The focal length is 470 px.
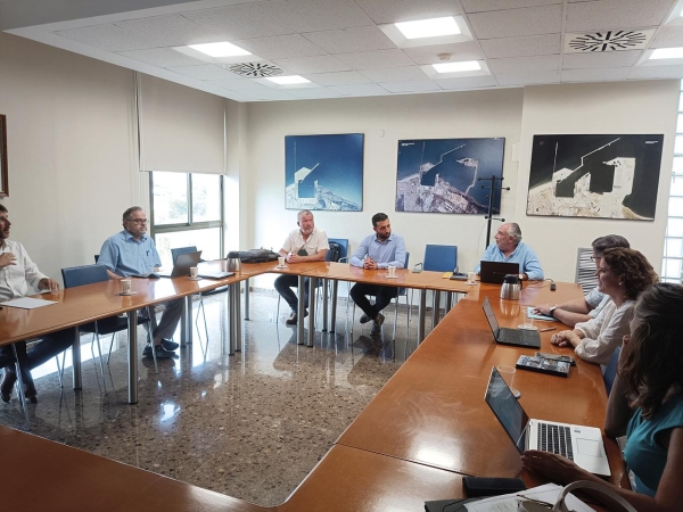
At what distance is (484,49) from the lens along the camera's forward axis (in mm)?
3834

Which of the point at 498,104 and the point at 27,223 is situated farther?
the point at 498,104

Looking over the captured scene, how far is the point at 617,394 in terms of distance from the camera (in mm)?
1530

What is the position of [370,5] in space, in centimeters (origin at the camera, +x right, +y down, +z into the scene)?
(18, -158, 298)

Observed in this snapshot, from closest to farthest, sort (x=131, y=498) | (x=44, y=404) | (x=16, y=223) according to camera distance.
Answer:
1. (x=131, y=498)
2. (x=44, y=404)
3. (x=16, y=223)

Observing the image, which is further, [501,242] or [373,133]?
[373,133]

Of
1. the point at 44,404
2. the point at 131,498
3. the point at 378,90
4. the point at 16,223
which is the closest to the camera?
the point at 131,498

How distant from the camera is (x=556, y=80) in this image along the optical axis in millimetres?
4785

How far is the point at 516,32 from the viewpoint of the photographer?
342 cm

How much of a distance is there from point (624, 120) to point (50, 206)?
5.70 metres

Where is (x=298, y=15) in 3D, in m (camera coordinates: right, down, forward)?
(-0.28, -1.61, 3.17)

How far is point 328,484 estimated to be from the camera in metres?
1.27

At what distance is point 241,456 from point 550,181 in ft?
13.9

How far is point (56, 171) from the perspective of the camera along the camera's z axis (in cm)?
453

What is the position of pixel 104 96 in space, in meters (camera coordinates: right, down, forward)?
(-2.48, -1.67, 4.96)

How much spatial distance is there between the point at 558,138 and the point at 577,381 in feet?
12.4

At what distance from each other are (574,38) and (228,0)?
8.17 ft

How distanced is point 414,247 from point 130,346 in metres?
3.84

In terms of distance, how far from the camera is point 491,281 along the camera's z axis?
13.7ft

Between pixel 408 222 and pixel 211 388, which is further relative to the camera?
pixel 408 222

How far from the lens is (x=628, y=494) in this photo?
1145 mm

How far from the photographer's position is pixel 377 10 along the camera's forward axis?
10.1 feet

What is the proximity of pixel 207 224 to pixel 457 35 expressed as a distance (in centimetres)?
434
